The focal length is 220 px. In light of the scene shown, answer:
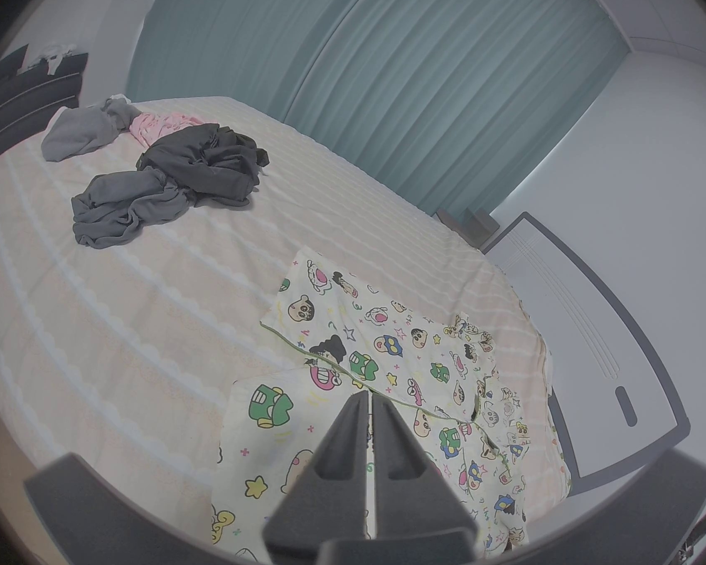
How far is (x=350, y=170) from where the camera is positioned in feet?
3.385

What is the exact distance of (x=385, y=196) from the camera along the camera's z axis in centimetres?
103.9

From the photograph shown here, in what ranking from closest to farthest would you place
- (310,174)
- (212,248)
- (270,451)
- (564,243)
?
(270,451) < (212,248) < (310,174) < (564,243)

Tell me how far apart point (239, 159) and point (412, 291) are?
517 millimetres

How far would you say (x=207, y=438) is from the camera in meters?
0.160

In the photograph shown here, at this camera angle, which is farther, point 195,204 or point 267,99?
point 267,99

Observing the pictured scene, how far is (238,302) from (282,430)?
0.571 feet

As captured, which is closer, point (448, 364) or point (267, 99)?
point (448, 364)

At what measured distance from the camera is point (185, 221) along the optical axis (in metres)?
0.311

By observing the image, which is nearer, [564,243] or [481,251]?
[564,243]

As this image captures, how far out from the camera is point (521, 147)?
116.1 cm

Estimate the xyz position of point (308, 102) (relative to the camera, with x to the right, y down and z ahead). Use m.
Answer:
(-0.308, -1.173, 1.155)

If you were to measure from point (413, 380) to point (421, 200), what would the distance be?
1547mm

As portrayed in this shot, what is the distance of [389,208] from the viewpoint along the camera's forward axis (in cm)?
93.2

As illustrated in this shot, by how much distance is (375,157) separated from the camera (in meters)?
1.385

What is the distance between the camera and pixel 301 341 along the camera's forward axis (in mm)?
290

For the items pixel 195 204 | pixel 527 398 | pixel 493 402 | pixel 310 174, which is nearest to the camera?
pixel 195 204

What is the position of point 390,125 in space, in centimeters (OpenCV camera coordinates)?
(23.4, -105.0, 123.0)

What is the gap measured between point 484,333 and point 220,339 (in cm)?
61.5

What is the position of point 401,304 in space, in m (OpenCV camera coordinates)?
(0.105, 0.049, 0.457)

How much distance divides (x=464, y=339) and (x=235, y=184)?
24.01 inches

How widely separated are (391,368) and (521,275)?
113.5 centimetres

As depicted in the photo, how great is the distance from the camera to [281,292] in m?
0.322
